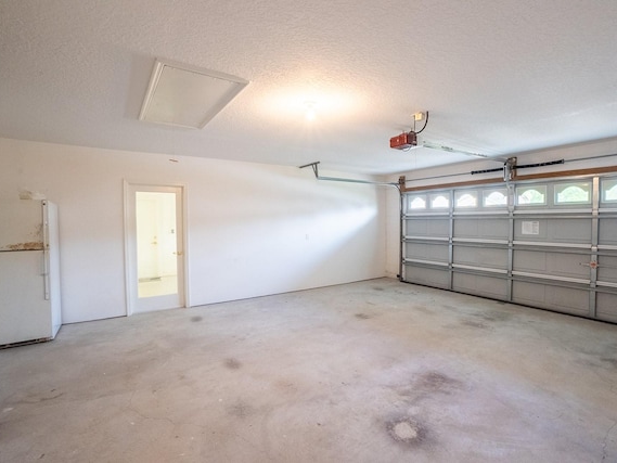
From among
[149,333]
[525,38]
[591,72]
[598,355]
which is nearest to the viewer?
[525,38]

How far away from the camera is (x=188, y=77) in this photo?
2.31 meters

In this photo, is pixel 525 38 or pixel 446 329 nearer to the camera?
pixel 525 38

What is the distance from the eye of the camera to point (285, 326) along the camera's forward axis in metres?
4.07

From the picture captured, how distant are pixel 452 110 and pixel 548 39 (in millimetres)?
1188

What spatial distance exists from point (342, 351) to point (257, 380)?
987 millimetres

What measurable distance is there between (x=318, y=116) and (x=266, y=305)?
3249 millimetres

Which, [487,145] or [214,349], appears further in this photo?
[487,145]

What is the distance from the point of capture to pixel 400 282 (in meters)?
6.89

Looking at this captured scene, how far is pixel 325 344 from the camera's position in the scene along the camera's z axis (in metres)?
3.47

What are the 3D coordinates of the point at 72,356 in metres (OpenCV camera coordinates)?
(-2.48, 1.31, 3.28)

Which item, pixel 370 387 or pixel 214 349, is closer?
pixel 370 387

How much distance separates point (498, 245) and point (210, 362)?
4.99 metres

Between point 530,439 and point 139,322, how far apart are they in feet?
14.9

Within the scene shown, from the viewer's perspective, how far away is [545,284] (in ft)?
15.3

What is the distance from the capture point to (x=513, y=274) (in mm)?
5035

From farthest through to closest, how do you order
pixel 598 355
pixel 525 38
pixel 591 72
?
pixel 598 355
pixel 591 72
pixel 525 38

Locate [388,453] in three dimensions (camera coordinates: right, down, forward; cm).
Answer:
(49, 136, 182)

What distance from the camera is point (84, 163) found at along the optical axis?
435 centimetres

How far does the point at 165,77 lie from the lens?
230 centimetres

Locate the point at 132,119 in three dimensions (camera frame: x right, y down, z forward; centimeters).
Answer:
(-184, -117, 325)

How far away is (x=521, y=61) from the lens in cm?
203

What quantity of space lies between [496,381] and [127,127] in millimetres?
4570
